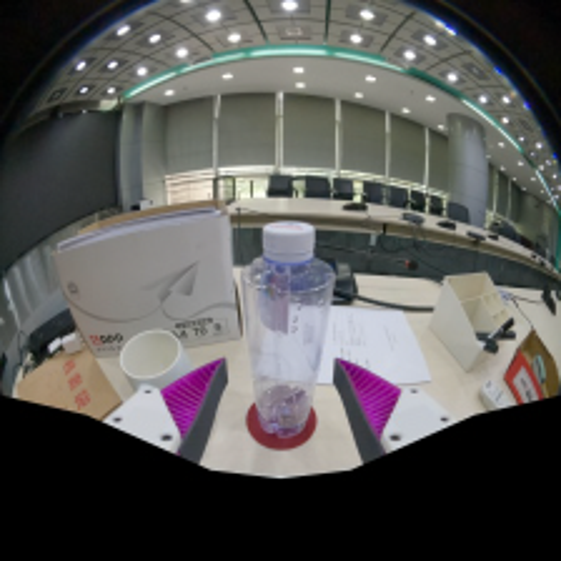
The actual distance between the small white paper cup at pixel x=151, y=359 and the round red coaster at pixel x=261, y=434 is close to 0.175 m.
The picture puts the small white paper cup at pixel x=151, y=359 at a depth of 0.244 m.
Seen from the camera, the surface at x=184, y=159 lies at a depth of 4.072 m.
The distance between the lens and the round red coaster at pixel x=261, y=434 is 0.218 m.
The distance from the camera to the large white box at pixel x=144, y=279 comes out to 0.261 m.
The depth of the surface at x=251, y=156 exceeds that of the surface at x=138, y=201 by 0.995 m.
